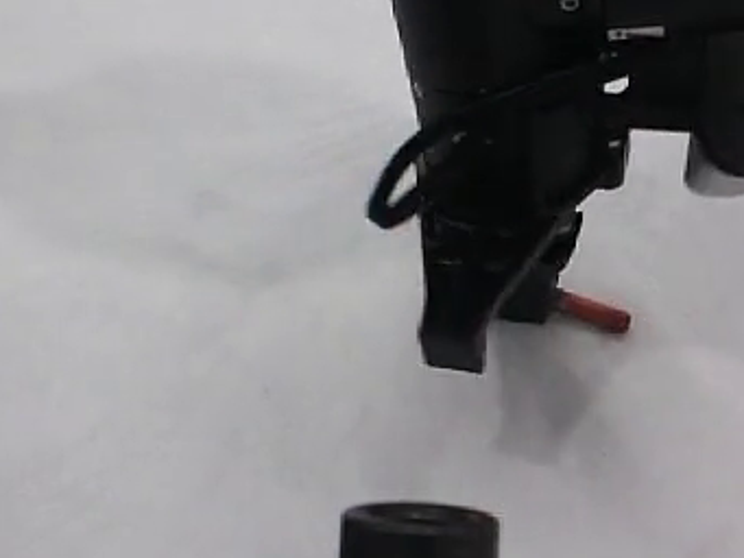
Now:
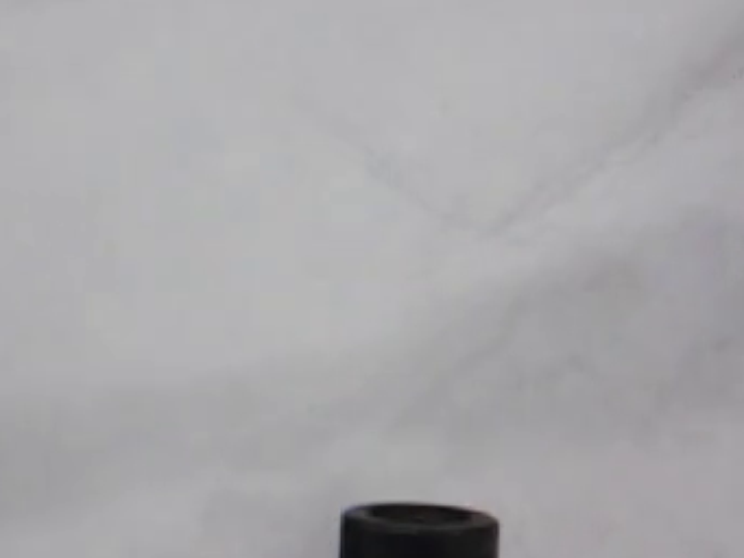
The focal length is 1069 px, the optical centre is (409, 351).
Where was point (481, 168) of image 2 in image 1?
out of view
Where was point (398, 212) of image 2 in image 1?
out of view
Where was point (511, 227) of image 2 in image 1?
hidden
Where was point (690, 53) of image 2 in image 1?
out of view
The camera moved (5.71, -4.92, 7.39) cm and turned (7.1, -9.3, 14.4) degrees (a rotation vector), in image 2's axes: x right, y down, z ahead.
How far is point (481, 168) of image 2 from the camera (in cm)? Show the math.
In image 1: out of view, so can't triangulate
Depth by eye ≈ 47.5 cm
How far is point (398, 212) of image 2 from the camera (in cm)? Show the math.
In image 1: out of view, so can't triangulate
Depth by eye ≈ 47.1 cm
